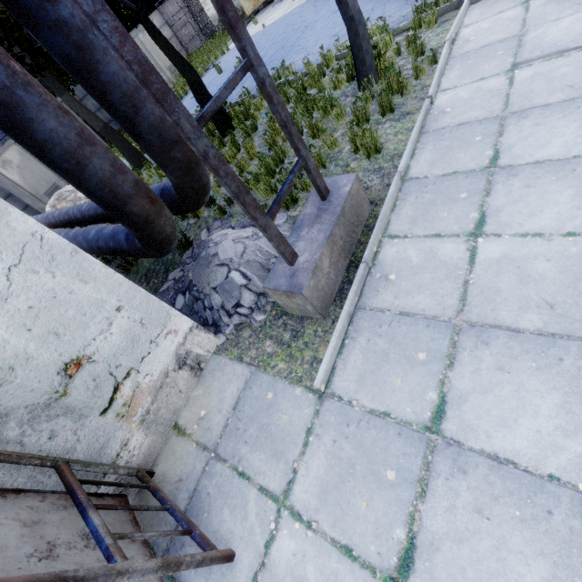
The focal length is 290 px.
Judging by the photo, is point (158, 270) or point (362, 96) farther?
point (158, 270)

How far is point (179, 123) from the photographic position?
2.05 m

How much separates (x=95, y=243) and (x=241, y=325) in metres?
3.49

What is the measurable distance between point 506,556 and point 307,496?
4.48 feet

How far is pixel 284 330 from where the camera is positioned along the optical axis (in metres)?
3.58

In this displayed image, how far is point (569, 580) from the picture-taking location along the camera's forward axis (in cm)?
160

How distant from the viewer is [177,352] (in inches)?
141

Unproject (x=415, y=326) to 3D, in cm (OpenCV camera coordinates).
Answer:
(119, 34, 279)

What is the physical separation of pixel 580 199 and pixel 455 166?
135 centimetres

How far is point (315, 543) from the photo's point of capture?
2260 millimetres

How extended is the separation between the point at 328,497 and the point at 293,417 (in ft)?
2.41

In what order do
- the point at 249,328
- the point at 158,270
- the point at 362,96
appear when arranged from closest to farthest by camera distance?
1. the point at 249,328
2. the point at 362,96
3. the point at 158,270

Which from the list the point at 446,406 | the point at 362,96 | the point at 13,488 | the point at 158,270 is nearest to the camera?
the point at 446,406

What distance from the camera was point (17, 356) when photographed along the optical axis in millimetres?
2439

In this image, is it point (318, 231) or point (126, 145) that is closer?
point (318, 231)

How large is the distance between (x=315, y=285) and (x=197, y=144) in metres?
1.69

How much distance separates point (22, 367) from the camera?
8.10ft

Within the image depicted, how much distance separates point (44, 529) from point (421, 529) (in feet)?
9.61

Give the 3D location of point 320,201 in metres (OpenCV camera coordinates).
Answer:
(0.37, -1.11, 3.62)

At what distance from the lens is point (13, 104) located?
8.47 ft

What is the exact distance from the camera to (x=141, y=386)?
328 cm

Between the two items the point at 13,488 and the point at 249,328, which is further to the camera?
the point at 249,328

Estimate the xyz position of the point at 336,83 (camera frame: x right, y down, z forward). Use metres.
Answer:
(1.03, -4.67, 6.55)
